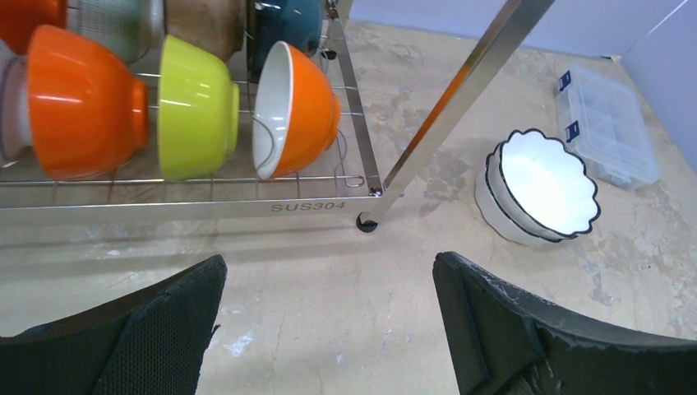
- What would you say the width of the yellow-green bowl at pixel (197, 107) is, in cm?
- 5.9 centimeters
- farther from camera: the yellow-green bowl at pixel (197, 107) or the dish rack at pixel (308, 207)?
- the dish rack
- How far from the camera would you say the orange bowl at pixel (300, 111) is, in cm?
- 26.3 centimeters
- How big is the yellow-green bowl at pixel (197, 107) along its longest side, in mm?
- 95 millimeters
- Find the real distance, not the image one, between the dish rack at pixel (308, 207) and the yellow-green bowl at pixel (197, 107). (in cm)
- 11.8 centimeters
